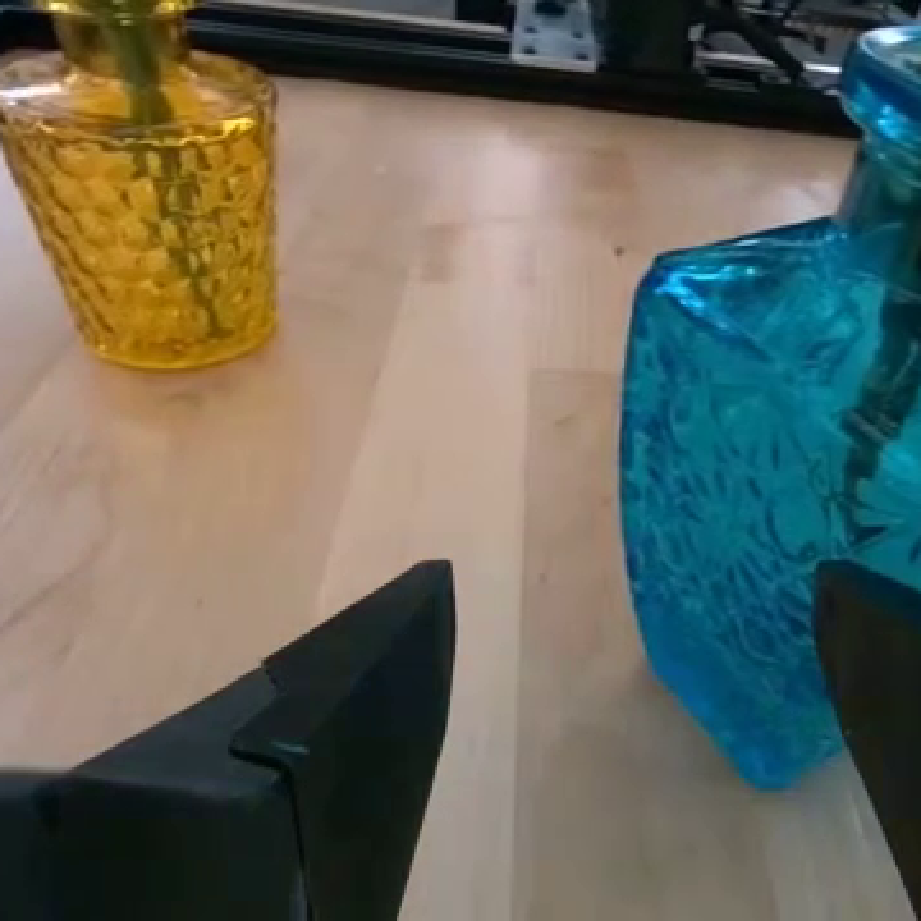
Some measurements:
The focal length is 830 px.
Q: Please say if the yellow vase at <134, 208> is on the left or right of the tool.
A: left
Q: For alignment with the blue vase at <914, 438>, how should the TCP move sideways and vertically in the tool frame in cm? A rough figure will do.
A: right 3, up 2
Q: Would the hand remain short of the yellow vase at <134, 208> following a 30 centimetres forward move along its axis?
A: Nope.
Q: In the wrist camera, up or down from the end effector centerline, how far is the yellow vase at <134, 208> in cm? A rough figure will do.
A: up 5
